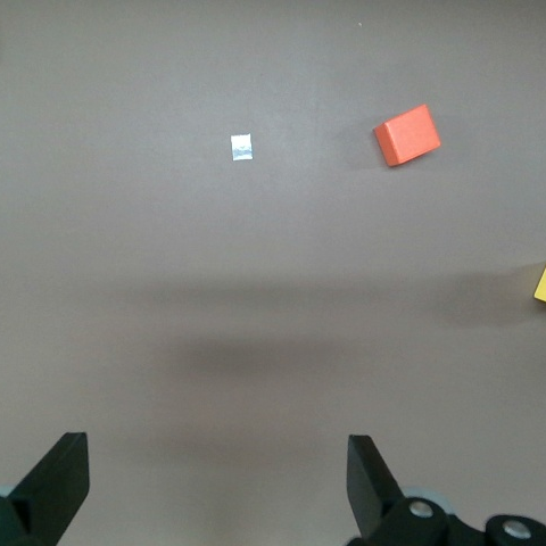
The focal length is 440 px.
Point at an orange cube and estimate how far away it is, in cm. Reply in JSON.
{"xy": [408, 135], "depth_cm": 48.2}
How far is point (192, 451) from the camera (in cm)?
61.8
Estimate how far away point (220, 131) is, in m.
0.54
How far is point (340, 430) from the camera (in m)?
0.60
